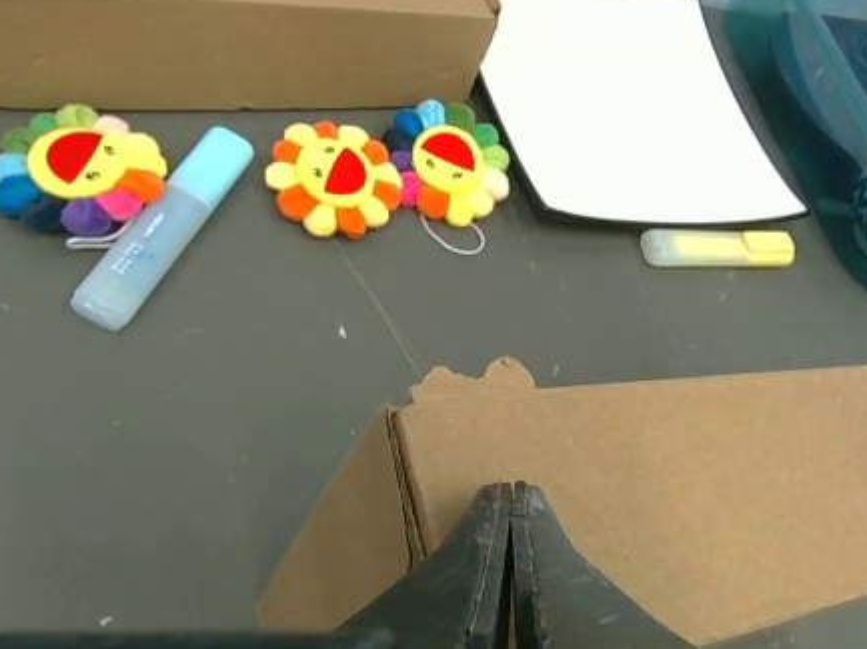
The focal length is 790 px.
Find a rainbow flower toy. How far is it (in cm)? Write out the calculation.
Location: (77, 173)
Edges: (1, 138), (144, 205)
Span in the image = sqrt((144 - 1)**2 + (205 - 138)**2) = 158 px
True span ~ 6.8 cm
Distance from the camera = focal length * true span / span in the image = 790 * 6.8 / 158 = 34.0 cm
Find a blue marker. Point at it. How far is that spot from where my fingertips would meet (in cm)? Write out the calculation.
Where the fingertips would meet: at (507, 505), depth ~ 14.9 cm
Blue marker: at (129, 271), depth ~ 32.7 cm
Forward = object depth - fingertip depth = 32.7 - 14.9 = 17.8 cm
Right of the fingertips ~ -15.8 cm
Down from the fingertips ~ -7.5 cm
Total distance = sqrt(forward**2 + right**2 + down**2) = sqrt(17.8**2 + (-15.8)**2 + (-7.5)**2) = 25.0 cm
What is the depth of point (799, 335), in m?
0.51
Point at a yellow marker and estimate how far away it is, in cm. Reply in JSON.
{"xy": [667, 247], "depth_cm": 47.3}
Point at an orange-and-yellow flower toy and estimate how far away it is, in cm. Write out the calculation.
Location: (335, 177)
Edges: (279, 142), (389, 216)
Span in the image = sqrt((389 - 279)**2 + (216 - 142)**2) = 133 px
True span ~ 6.4 cm
Distance from the camera = focal length * true span / span in the image = 790 * 6.4 / 133 = 38.0 cm
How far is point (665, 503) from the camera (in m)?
0.17
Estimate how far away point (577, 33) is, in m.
0.53
